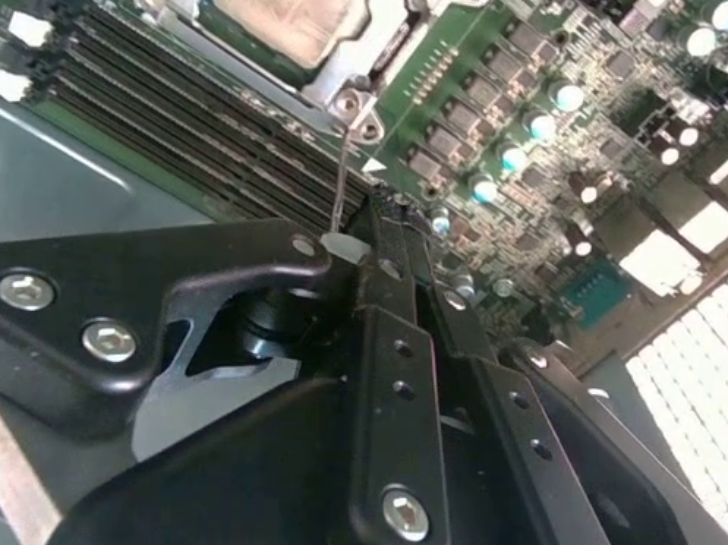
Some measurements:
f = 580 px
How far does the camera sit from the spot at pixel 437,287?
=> 12.7 centimeters
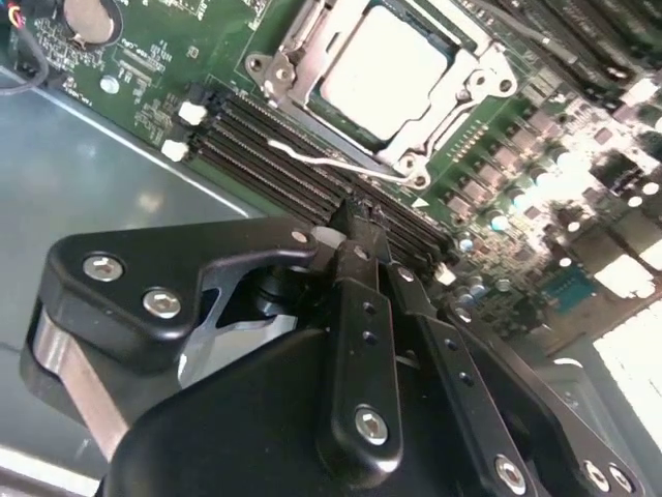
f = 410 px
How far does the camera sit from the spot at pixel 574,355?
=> 21.2 centimeters
